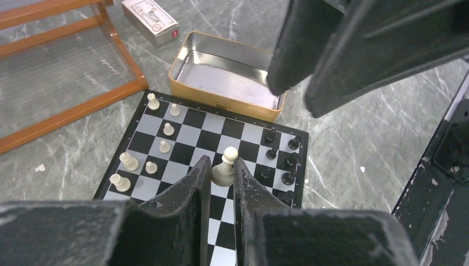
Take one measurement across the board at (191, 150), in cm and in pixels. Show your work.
Real size ≈ 28.8 cm
Endpoints: (119, 144), (305, 162)
Size in the image = √((305 − 119)² + (162 − 144)²) = 187 px
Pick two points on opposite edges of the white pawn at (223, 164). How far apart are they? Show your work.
Real size ≈ 2.3 cm
Endpoints: (220, 186), (227, 148)
Size in the image = √((227 − 220)² + (186 − 148)²) = 39 px
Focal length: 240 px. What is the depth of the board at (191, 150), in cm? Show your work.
Distance from the camera = focal length × real size / size in the image = 240 × 28.8 / 187 = 37.0 cm
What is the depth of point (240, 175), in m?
0.11
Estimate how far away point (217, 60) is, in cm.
46.0
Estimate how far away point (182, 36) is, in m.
0.48
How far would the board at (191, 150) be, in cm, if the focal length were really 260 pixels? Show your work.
Distance from the camera = focal length × real size / size in the image = 260 × 28.8 / 187 = 40.0 cm
